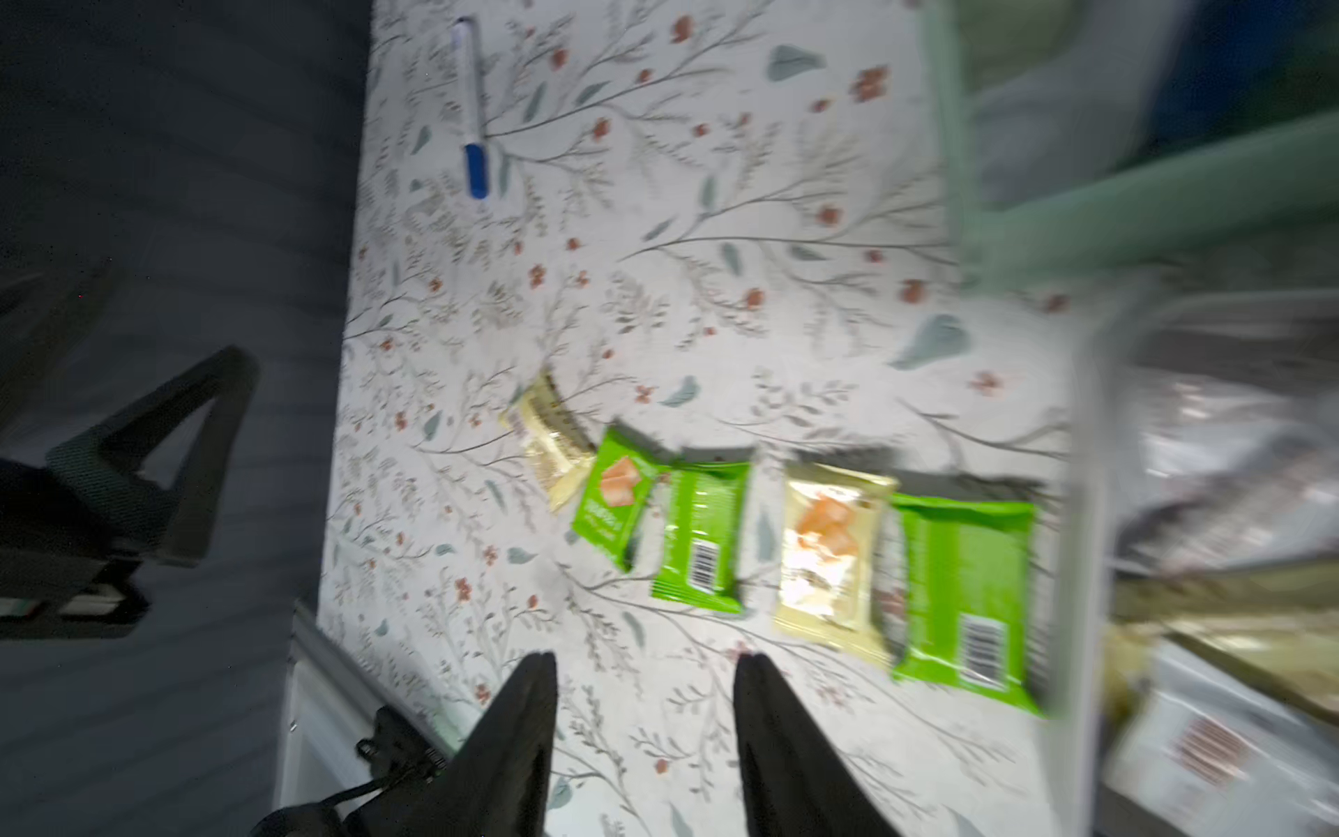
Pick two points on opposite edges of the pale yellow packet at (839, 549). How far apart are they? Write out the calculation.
True size ≈ 8.2 cm
Endpoints: (832, 647), (845, 469)
Size in the image = √((845 − 832)² + (647 − 469)²) = 178 px
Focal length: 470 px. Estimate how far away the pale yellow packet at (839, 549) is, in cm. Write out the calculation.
Distance from the camera = focal length × true size / size in the image = 470 × 8.2 / 178 = 21.7 cm
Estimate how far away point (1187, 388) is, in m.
0.154
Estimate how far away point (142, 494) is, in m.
0.175
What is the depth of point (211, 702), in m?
0.504
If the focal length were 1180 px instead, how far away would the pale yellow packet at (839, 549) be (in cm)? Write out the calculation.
Distance from the camera = focal length × true size / size in the image = 1180 × 8.2 / 178 = 54.4 cm
